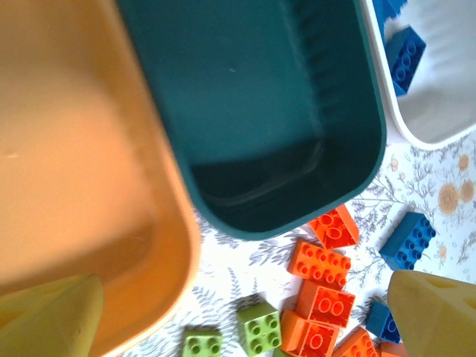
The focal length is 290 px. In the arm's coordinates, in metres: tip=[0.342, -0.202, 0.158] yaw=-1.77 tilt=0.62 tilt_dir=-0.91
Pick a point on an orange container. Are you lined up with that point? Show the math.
Orange container: pixel (94, 198)
Where the gripper would land if lowered vertically: (185, 239)
Error right in the picture ≈ -0.051 m
Error up in the picture ≈ 0.023 m
Picture right, in the arm's axes = (cos(yaw), sin(yaw)) = (cos(-1.77), sin(-1.77)) = (-0.198, -0.980)
Picture up, in the arm's axes = (-sin(yaw), cos(yaw)) = (0.980, -0.198)
Move = error right × picture right + error up × picture up = -0.051 × (-0.198, -0.980) + 0.023 × (0.980, -0.198) = (0.033, 0.045) m
New position = tip + move = (0.342, -0.202) + (0.033, 0.045) = (0.375, -0.157) m
Distance to move = √(0.033² + 0.045²) = 0.056 m
Lined up (within 0.02 m)? 0.056 ≥ 0.02, so no
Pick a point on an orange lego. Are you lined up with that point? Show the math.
Orange lego: pixel (336, 230)
Where the gripper would land if lowered vertically: (185, 239)
Error right in the picture ≈ 0.148 m
Error up in the picture ≈ -0.013 m (as if seen from straight overhead; perspective puts the point's pixel above the landing spot)
Picture right, in the arm's axes = (cos(yaw), sin(yaw)) = (cos(-1.77), sin(-1.77)) = (-0.198, -0.980)
Picture up, in the arm's axes = (-sin(yaw), cos(yaw)) = (0.980, -0.198)
Move = error right × picture right + error up × picture up = 0.148 × (-0.198, -0.980) + (-0.013) × (0.980, -0.198) = (-0.042, -0.142) m
New position = tip + move = (0.342, -0.202) + (-0.042, -0.142) = (0.300, -0.344) m
Distance to move = √((-0.042)² + (-0.142)²) = 0.148 m
Lined up (within 0.02 m)? 0.148 ≥ 0.02, so no
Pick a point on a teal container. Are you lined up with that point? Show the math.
Teal container: pixel (263, 85)
Where the gripper would land if lowered vertically: (185, 239)
Error right in the picture ≈ 0.082 m
Error up in the picture ≈ 0.116 m
Picture right, in the arm's axes = (cos(yaw), sin(yaw)) = (cos(-1.77), sin(-1.77)) = (-0.198, -0.980)
Picture up, in the arm's axes = (-sin(yaw), cos(yaw)) = (0.980, -0.198)
Move = error right × picture right + error up × picture up = 0.082 × (-0.198, -0.980) + 0.116 × (0.980, -0.198) = (0.097, -0.103) m
New position = tip + move = (0.342, -0.202) + (0.097, -0.103) = (0.439, -0.305) m
Distance to move = √(0.097² + (-0.103)²) = 0.141 m
Lined up (within 0.02 m)? 0.141 ≥ 0.02, so no
